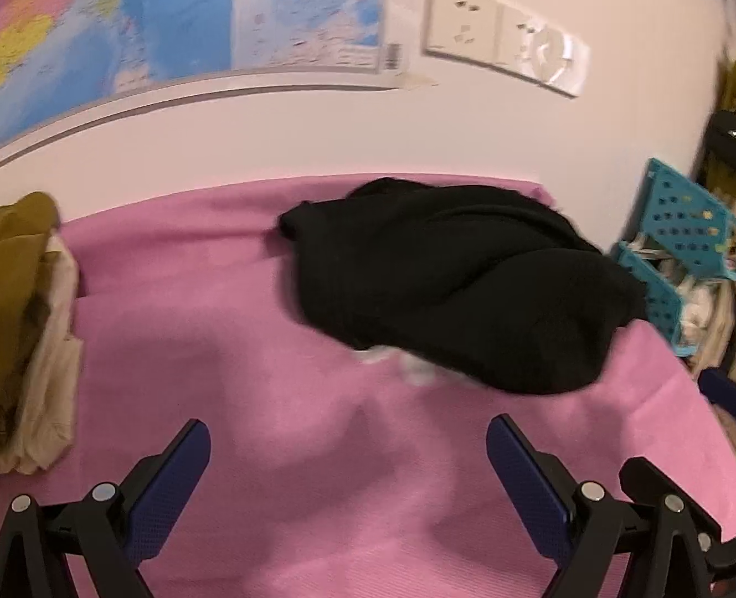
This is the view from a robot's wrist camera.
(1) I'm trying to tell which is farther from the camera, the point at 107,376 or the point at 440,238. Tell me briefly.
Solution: Farther: the point at 440,238
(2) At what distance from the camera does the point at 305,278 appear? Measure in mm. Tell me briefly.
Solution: Roughly 227 mm.
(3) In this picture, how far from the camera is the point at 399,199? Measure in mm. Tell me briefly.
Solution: About 281 mm.
